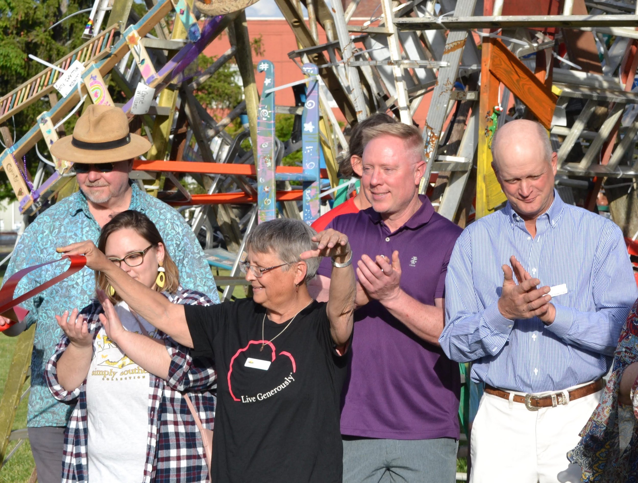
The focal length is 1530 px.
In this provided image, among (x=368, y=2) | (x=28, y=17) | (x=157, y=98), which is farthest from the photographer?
(x=368, y=2)

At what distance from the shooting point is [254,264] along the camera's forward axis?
569cm

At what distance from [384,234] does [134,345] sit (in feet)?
4.08

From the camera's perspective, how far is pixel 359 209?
25.8 feet

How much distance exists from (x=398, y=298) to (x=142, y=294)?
995 mm

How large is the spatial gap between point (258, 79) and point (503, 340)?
59928 mm

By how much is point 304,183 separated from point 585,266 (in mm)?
5193

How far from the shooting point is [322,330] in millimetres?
5730

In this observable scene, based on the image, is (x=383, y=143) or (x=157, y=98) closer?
(x=383, y=143)

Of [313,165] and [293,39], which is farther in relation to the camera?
[293,39]

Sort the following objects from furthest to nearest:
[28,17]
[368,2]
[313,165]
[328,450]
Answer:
[368,2], [28,17], [313,165], [328,450]

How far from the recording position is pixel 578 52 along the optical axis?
13469 millimetres

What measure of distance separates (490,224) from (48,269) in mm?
2370

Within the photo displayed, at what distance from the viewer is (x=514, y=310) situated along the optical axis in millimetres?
5426

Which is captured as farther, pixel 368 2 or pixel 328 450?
pixel 368 2

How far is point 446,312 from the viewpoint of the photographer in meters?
6.14

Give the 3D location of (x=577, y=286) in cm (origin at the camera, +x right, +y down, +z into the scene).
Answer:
(99, 17, 587)

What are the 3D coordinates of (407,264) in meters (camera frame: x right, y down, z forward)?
(0.37, 0.10, 6.45)

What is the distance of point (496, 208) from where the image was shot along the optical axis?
1105 centimetres

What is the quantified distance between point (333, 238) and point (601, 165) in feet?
28.4

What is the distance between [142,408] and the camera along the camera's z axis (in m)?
6.09

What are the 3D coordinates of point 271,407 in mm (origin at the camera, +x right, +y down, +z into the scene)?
(-173, 609, 5602)

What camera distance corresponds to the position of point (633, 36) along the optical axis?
11023mm
